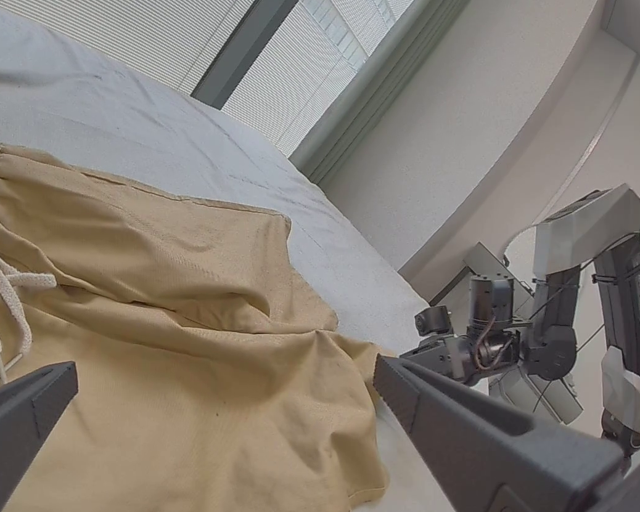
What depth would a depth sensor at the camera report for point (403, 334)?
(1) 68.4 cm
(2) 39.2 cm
(1) 68.4 cm
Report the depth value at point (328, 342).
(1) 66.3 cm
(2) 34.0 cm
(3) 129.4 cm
(2) 34.0 cm
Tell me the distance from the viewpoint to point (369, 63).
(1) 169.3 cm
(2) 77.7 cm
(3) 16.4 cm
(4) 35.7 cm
(1) 169.3 cm
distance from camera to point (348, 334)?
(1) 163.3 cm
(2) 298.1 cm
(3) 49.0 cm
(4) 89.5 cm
(3) 49.0 cm
